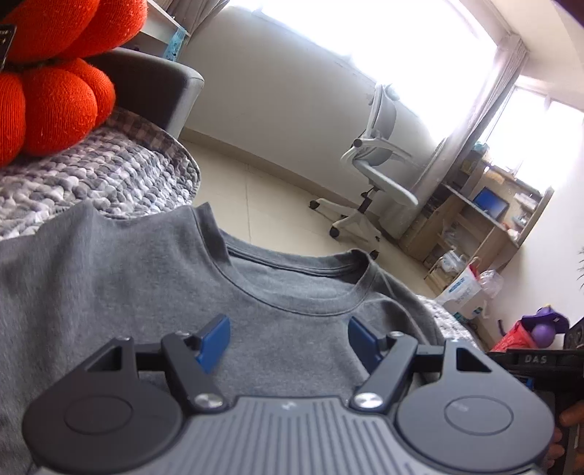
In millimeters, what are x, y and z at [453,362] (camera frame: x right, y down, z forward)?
(54, 34, 73)

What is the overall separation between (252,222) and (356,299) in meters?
1.058

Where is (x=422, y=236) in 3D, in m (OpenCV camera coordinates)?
(1.164, -0.187, 2.166)

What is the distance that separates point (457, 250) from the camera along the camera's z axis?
186.2 centimetres

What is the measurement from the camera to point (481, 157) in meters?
1.982

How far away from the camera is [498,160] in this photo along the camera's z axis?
1.892m

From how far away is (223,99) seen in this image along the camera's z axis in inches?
64.55

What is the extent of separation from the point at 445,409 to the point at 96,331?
0.485ft

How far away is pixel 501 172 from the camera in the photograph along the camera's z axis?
1.788m

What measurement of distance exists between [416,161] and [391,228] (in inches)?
25.42

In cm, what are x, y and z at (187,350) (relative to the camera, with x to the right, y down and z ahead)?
(-3.5, 3.2, 8.7)

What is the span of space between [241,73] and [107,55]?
1558 millimetres

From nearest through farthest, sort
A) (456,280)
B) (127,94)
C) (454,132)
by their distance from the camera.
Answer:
(127,94) < (456,280) < (454,132)

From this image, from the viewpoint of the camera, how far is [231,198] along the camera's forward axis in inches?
53.32

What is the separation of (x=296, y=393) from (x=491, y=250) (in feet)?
6.741

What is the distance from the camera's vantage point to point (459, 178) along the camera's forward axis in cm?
215.6

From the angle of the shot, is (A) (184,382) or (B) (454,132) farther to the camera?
(B) (454,132)

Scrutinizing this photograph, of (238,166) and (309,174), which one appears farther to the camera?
(309,174)

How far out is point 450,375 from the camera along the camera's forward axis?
66 millimetres

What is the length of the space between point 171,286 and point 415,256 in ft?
8.004

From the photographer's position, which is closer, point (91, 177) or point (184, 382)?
point (184, 382)

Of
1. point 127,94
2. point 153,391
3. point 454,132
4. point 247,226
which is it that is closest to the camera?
point 153,391

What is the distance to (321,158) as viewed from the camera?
2029 millimetres
